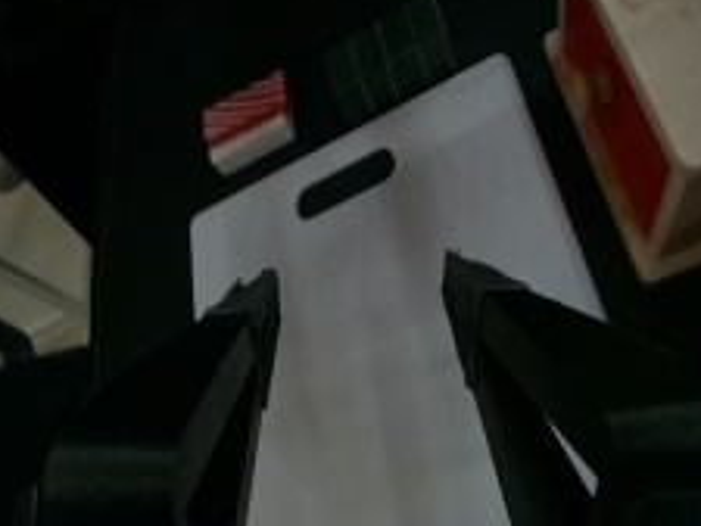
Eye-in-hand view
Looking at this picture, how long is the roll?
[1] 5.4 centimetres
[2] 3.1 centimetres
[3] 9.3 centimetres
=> 3
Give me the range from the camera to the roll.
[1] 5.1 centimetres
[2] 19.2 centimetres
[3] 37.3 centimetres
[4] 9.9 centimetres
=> 3
